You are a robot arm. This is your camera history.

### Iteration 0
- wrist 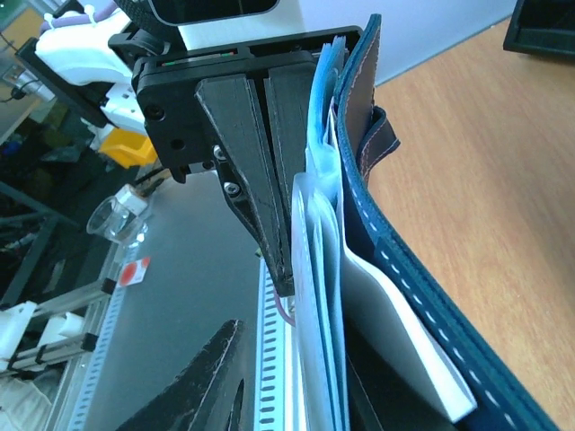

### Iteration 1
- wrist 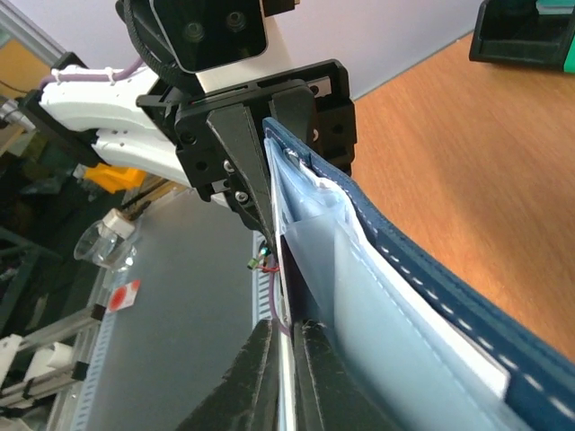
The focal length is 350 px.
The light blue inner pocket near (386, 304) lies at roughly 7.1 centimetres from the camera.
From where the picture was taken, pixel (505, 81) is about 45.9 centimetres away.
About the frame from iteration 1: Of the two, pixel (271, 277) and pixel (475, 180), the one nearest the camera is pixel (475, 180).
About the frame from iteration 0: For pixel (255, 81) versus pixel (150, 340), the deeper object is pixel (150, 340).
